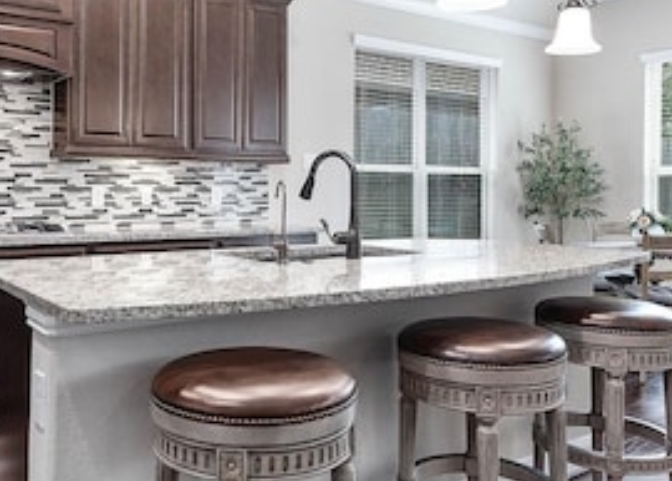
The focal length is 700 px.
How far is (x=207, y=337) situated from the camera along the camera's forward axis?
1.83 meters

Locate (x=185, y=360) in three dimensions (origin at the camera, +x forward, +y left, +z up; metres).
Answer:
(1.61, 0.35, -0.27)

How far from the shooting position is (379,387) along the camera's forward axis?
2.23 meters

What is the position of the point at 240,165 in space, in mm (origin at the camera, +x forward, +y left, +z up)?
(4760, 674, 530)

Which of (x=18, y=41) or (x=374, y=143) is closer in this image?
(x=18, y=41)

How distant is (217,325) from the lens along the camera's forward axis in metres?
1.84

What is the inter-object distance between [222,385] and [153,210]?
313 cm

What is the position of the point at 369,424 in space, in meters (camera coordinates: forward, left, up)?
(2.22, -0.10, -0.56)

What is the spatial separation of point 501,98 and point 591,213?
1321 mm

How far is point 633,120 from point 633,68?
0.47 m

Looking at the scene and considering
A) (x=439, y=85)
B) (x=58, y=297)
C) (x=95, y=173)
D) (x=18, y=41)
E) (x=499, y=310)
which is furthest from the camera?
(x=439, y=85)

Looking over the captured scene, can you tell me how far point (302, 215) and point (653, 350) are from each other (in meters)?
3.08

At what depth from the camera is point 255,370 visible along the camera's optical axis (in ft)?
4.99

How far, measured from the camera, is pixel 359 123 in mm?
5395

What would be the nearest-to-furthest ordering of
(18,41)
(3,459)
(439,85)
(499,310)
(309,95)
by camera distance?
1. (3,459)
2. (499,310)
3. (18,41)
4. (309,95)
5. (439,85)

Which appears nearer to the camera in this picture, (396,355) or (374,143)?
(396,355)

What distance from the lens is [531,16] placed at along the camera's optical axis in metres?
6.58

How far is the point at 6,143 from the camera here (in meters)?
3.81

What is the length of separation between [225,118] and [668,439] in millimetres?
2995

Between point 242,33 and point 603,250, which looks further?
point 242,33

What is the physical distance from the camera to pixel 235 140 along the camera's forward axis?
4.39 m

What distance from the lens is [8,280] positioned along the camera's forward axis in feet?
5.83

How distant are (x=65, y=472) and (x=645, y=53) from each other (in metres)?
6.09
